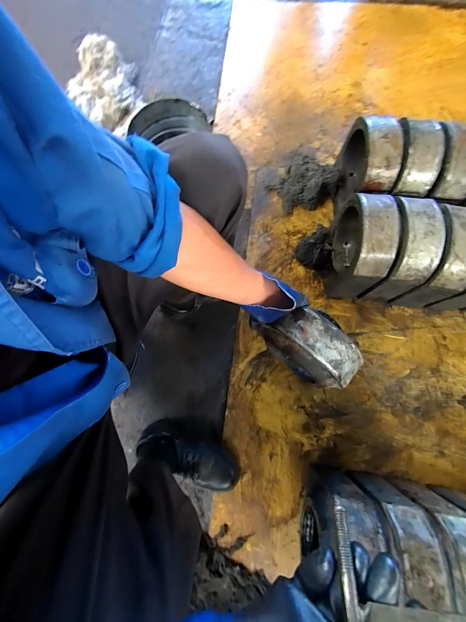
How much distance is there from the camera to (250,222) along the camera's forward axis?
0.849m

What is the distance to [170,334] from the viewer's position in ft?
2.546

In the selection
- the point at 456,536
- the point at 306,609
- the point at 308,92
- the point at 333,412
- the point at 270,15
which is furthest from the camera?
the point at 270,15

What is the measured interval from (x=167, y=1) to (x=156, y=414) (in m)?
1.774

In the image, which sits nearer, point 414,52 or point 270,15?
point 414,52

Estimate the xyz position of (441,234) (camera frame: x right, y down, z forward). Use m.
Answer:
(0.468, -0.173, 0.569)

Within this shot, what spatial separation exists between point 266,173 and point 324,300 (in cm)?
50.0

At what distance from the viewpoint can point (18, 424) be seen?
0.179 meters

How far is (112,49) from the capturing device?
960mm

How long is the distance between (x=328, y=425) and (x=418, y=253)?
49.1 cm

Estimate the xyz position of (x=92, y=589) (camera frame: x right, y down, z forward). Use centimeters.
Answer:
(-13.6, 26.8, 24.4)

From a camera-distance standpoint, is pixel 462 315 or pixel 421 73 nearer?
pixel 462 315

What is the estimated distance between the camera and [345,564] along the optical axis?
19.7cm

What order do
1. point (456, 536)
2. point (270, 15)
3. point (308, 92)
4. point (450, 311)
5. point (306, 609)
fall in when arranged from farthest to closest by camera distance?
point (270, 15) > point (308, 92) > point (450, 311) > point (456, 536) > point (306, 609)

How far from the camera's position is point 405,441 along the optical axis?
69.1 cm

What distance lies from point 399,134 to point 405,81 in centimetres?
67.9

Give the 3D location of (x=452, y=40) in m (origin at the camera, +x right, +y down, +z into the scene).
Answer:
(0.905, -1.112, 1.042)

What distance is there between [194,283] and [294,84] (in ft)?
3.762

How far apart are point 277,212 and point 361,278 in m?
0.382

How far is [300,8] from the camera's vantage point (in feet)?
3.690

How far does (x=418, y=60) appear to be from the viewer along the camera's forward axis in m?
1.026

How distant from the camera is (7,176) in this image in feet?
0.527

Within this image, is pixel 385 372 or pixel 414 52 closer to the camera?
pixel 385 372
